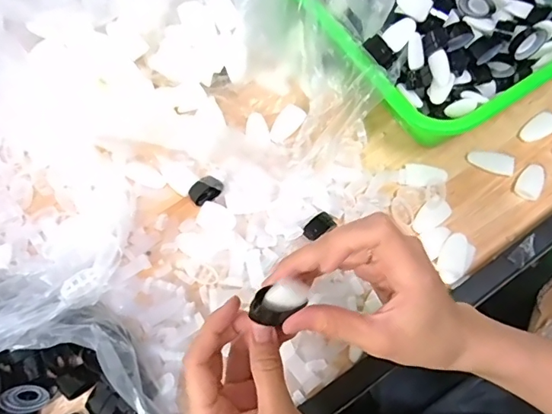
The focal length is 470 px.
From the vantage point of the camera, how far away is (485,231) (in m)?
0.451

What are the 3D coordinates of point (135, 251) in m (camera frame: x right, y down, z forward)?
(-0.137, 0.044, 0.467)

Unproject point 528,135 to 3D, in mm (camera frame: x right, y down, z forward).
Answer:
(273, -78, 507)

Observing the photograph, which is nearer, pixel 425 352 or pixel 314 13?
pixel 425 352

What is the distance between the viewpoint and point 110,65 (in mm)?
518

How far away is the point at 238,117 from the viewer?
542 millimetres

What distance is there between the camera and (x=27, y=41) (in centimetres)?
50.6

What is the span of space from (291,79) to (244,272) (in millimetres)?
241

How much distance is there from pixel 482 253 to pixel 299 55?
29.0 cm

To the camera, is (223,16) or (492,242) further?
(223,16)

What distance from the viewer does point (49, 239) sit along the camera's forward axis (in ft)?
1.502

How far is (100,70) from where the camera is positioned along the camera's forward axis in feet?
1.697

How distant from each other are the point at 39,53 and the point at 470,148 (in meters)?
0.470

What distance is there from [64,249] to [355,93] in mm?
312

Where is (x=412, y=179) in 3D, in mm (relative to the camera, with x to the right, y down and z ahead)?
(141, -28, 487)

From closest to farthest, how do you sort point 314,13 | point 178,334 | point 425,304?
point 425,304 < point 178,334 < point 314,13

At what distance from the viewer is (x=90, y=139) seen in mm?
522

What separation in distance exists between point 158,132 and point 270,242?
7.51 inches

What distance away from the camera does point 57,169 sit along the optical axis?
509 mm

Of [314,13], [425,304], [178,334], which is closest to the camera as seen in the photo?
[425,304]

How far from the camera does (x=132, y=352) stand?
1.242 feet

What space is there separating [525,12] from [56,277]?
52.7cm
